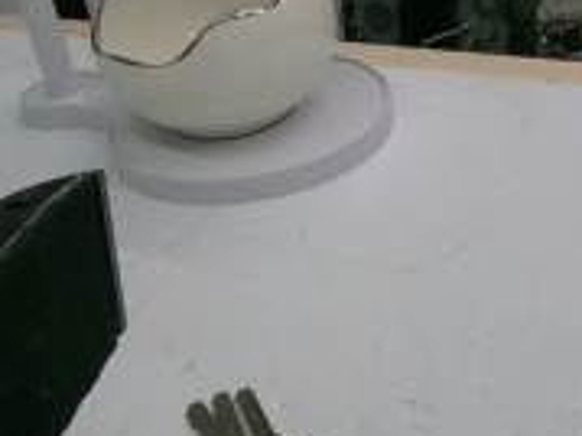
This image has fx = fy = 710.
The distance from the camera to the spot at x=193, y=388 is 269 mm.
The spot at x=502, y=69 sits 500 mm from the camera.
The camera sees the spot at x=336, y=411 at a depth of 249 mm.
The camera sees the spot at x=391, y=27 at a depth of 1736 mm.
